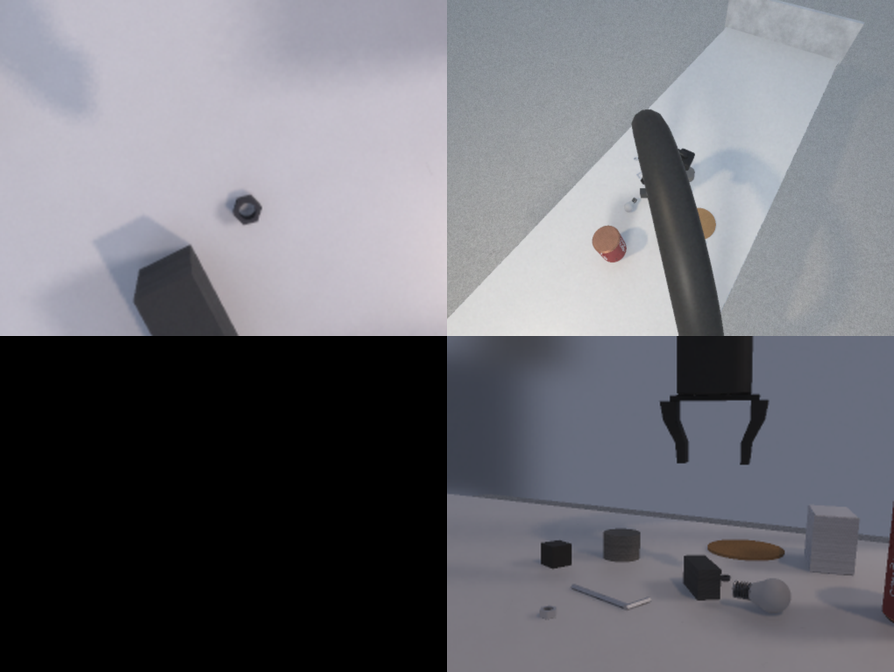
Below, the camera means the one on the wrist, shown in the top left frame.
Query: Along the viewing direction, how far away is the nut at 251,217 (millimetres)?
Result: Around 265 millimetres.
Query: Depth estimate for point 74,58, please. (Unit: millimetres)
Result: Around 251 millimetres.
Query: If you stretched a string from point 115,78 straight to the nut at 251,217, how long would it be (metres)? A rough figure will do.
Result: Around 0.07 metres.
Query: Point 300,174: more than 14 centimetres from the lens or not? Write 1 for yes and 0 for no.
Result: 1
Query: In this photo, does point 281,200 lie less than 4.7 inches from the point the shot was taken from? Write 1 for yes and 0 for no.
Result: 0
